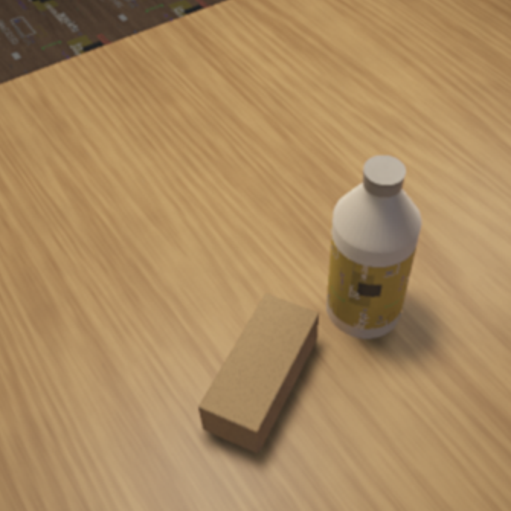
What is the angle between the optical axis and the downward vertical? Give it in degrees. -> Approximately 39°.
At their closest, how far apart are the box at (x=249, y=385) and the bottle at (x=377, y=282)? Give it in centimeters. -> Approximately 2 centimeters.
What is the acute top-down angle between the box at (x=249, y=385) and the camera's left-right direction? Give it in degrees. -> Approximately 64°.
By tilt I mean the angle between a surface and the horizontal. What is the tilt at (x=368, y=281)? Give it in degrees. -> Approximately 90°.
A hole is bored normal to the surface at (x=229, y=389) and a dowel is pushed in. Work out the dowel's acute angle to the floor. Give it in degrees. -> Approximately 90°.
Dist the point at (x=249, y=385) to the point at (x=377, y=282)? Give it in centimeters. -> Approximately 13 centimeters.
